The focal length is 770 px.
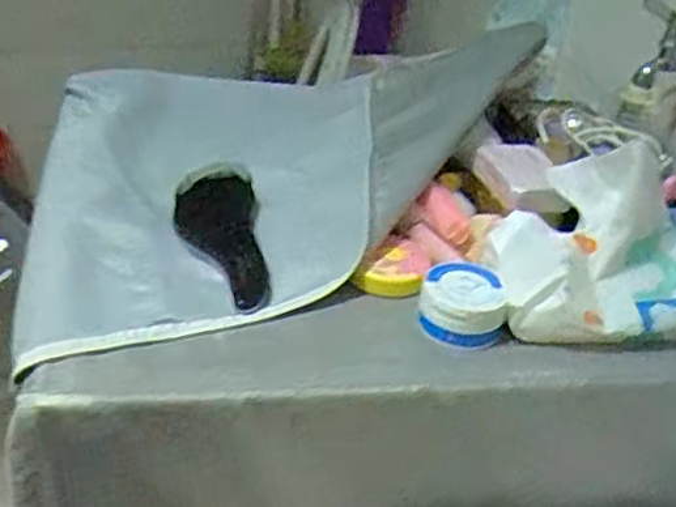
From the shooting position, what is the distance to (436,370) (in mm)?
561

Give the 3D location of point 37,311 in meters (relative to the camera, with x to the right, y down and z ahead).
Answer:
(-0.223, 0.043, 0.587)

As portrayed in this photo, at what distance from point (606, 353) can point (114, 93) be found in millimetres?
586

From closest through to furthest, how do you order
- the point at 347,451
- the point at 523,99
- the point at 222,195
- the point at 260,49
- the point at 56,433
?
the point at 56,433 < the point at 347,451 < the point at 222,195 < the point at 523,99 < the point at 260,49

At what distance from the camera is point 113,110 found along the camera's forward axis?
33.79 inches

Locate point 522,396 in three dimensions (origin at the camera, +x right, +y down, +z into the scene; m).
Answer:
(0.137, 0.106, 0.569)

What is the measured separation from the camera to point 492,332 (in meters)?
0.596

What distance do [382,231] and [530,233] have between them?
127mm

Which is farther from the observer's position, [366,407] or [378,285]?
[378,285]

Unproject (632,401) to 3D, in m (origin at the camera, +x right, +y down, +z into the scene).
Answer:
(0.228, 0.115, 0.589)

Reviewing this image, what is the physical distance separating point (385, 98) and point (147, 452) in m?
0.495

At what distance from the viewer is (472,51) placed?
906 millimetres

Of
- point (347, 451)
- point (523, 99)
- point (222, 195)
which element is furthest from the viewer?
point (523, 99)

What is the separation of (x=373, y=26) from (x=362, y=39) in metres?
0.037

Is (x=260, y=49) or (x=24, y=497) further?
(x=260, y=49)

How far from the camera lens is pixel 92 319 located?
1.893ft

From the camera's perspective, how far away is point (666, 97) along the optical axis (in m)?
0.883

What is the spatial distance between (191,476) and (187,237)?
7.99 inches

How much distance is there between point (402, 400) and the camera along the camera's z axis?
552mm

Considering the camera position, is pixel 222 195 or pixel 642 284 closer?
pixel 642 284

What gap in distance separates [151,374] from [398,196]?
10.82 inches

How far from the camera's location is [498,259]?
628 millimetres

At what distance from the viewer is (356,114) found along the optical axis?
0.908 meters
